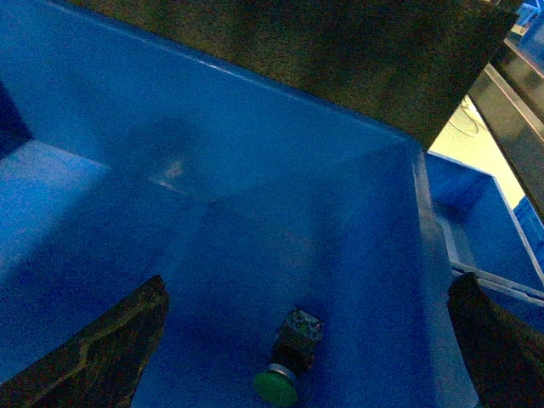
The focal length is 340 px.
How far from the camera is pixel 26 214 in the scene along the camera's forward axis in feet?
1.098

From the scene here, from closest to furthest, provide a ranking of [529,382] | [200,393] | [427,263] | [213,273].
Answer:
[529,382] → [427,263] → [200,393] → [213,273]

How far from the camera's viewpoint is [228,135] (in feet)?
1.094

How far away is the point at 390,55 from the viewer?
0.274 meters

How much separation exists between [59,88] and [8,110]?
3.41 inches

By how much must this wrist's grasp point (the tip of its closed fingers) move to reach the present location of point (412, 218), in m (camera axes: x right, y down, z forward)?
(0.085, -0.016, 0.136)

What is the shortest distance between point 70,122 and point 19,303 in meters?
0.204

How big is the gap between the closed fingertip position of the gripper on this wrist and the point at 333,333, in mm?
216

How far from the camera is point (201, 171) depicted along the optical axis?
38.0cm

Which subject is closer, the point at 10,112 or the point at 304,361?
the point at 304,361

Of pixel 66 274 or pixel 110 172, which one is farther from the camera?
pixel 110 172

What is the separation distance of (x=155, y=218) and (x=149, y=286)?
294 mm

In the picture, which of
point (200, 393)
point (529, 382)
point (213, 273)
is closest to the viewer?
point (529, 382)

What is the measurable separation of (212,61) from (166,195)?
166 millimetres

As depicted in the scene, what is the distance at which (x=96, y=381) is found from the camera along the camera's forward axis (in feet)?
0.230

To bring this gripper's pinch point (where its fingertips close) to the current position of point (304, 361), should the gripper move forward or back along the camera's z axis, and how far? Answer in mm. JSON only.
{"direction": "forward", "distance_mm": 175}

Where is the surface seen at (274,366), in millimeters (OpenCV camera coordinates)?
(-3, 124, 264)

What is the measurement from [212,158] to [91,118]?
5.55 inches

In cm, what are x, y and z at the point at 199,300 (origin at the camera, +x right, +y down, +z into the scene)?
(-7.5, 8.8, 32.3)

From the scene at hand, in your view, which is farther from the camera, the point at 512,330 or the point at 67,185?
the point at 67,185

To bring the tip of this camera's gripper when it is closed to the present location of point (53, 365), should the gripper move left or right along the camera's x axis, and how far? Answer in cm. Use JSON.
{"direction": "left", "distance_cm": 5.3}

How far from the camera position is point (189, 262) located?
0.346 metres

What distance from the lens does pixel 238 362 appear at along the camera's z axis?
289 mm

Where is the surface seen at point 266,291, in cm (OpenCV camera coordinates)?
(-1.2, 8.5, 34.5)

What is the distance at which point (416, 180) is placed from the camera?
254mm

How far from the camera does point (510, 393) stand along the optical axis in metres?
0.076

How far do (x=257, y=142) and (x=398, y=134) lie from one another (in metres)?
0.129
